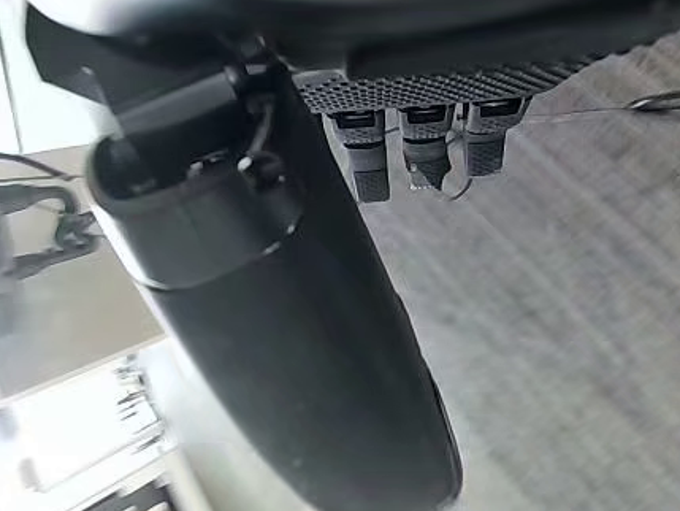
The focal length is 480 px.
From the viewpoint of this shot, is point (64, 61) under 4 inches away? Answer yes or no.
Yes.
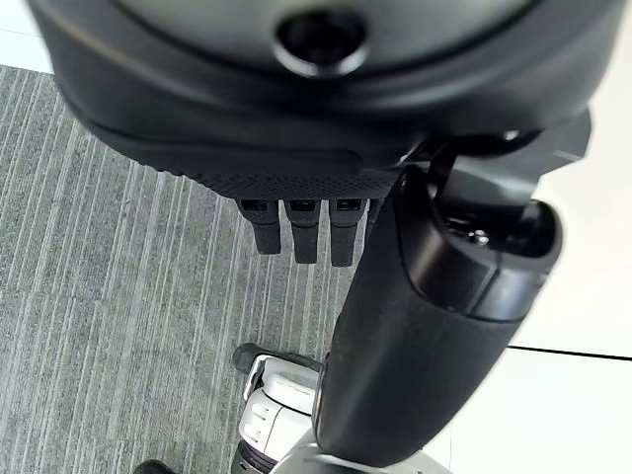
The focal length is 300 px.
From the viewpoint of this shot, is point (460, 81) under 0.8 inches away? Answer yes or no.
No.
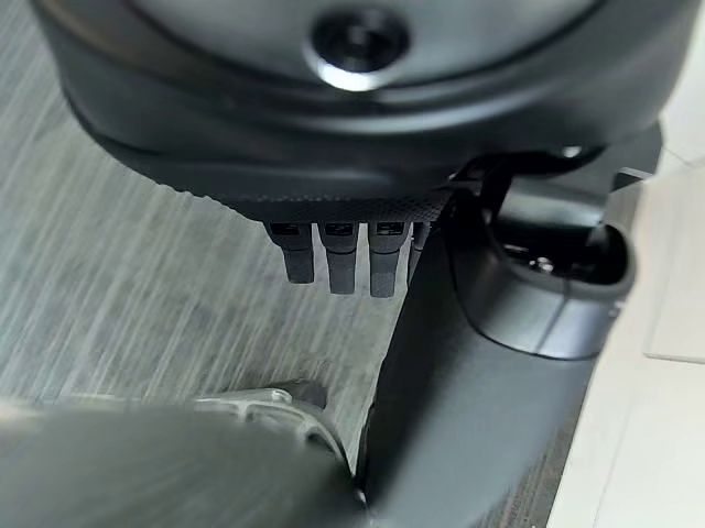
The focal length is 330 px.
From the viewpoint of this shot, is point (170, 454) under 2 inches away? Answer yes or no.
No.
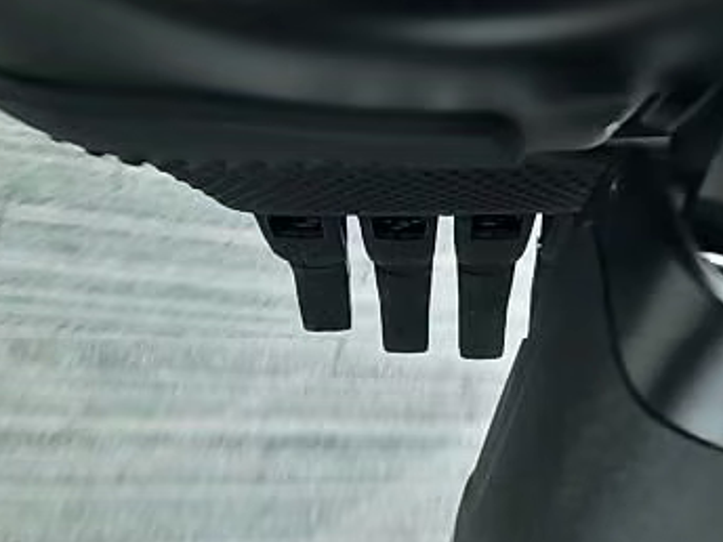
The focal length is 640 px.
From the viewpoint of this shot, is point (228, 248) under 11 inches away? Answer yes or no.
No.
